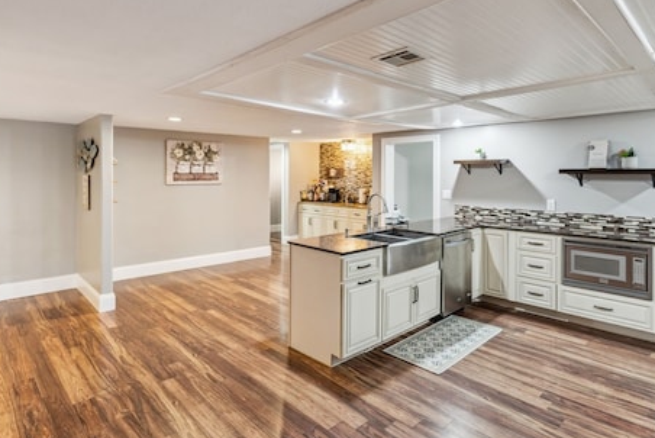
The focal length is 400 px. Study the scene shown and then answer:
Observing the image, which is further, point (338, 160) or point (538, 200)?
point (338, 160)

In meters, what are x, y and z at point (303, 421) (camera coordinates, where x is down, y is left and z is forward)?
(1.19, 0.14, 2.50)

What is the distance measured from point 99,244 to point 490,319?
4306 millimetres

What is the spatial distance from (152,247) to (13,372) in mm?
2982

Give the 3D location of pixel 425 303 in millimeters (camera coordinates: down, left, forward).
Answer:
(780, -918, 3844)

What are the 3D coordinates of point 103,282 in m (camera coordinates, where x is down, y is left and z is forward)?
(0.67, 2.46, 4.46)

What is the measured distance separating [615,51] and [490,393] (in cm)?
226

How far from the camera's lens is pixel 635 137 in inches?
161

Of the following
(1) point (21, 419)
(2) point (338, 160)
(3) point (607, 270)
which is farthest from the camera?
(2) point (338, 160)

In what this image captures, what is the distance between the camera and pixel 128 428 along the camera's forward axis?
2.46m

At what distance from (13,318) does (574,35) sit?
5.47 meters

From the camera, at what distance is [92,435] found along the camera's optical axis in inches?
94.1

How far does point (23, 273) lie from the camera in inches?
199

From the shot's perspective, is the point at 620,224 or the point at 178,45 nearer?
the point at 178,45

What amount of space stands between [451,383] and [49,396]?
2.75m

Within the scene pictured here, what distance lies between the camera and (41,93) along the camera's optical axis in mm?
3246

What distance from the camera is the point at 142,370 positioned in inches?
124

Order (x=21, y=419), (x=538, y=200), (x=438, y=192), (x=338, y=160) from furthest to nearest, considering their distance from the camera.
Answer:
(x=338, y=160), (x=438, y=192), (x=538, y=200), (x=21, y=419)

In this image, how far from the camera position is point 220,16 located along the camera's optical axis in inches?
67.4

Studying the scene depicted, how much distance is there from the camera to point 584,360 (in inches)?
131

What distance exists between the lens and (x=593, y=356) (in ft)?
11.2

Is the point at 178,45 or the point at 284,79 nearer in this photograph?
the point at 178,45

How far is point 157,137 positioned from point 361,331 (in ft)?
14.5
